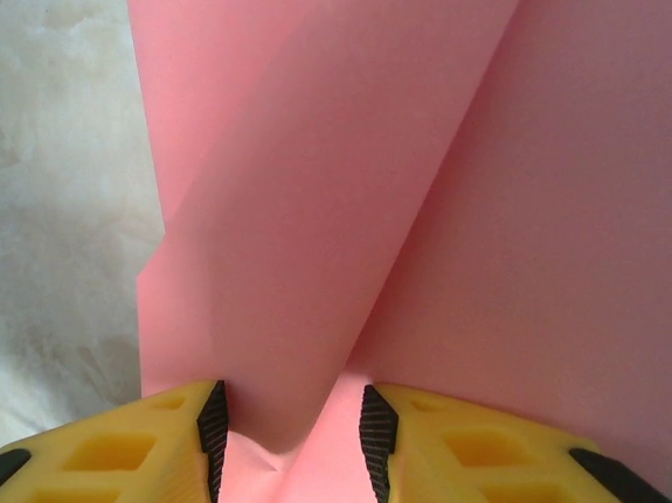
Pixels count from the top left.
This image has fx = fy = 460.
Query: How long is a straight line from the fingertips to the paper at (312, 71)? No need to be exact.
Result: 6cm.
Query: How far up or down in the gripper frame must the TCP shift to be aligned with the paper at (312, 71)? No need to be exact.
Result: Up 6cm.
